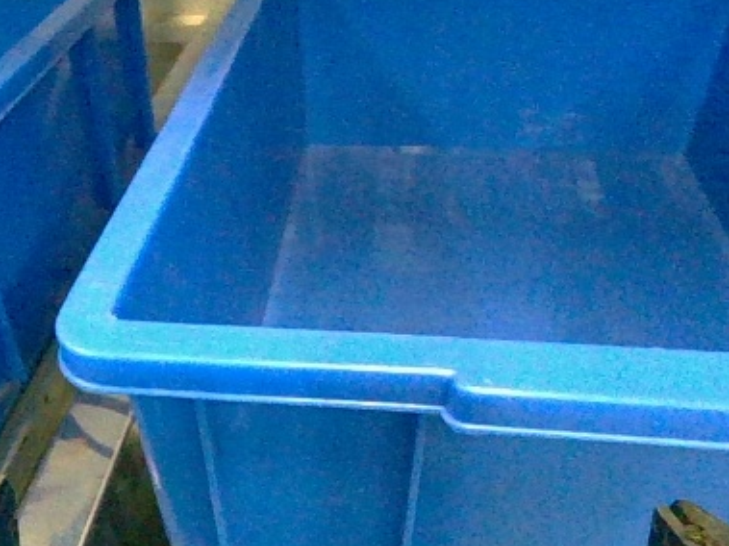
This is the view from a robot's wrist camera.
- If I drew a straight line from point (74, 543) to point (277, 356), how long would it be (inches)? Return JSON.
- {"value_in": 7.4}
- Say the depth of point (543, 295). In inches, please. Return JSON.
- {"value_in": 21.0}
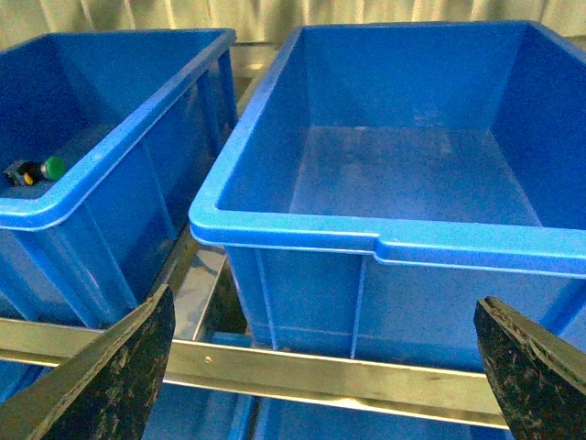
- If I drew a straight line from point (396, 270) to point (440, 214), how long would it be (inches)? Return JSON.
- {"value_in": 11.6}
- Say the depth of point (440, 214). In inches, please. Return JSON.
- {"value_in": 19.0}
